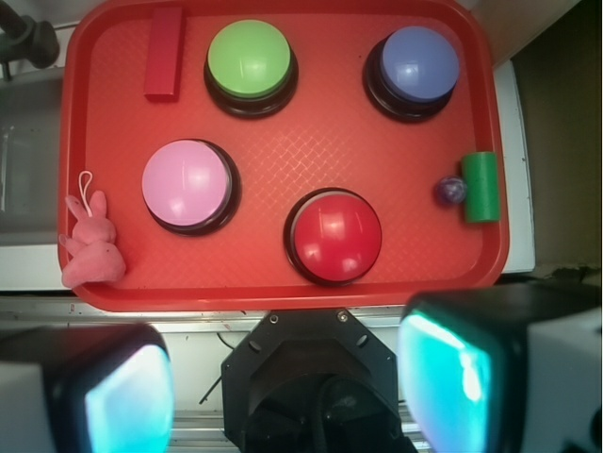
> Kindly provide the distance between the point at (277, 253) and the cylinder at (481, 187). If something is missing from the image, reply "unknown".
Approximately 0.191 metres.
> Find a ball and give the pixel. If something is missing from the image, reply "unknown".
(451, 192)
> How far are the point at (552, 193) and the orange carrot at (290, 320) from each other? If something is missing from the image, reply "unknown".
unknown
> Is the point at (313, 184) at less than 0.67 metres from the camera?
Yes.
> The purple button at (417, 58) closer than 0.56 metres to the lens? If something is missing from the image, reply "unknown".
Yes.
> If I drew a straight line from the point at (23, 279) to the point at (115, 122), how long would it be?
Somewhere around 0.179 metres.
